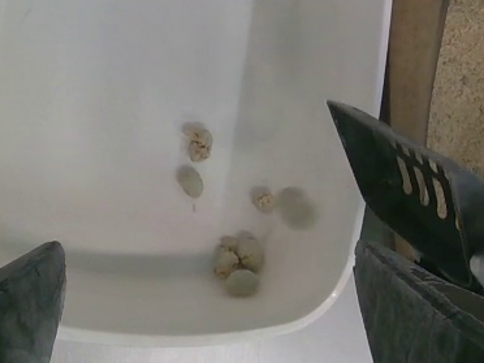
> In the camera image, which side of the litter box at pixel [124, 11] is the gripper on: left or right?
Right.
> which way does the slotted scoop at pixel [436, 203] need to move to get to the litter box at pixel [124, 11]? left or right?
Left.
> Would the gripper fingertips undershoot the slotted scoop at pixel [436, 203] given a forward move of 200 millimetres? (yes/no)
No.
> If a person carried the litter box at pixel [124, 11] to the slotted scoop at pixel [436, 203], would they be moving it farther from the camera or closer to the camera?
Closer.
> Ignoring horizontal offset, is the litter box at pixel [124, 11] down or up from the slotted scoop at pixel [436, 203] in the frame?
Up.
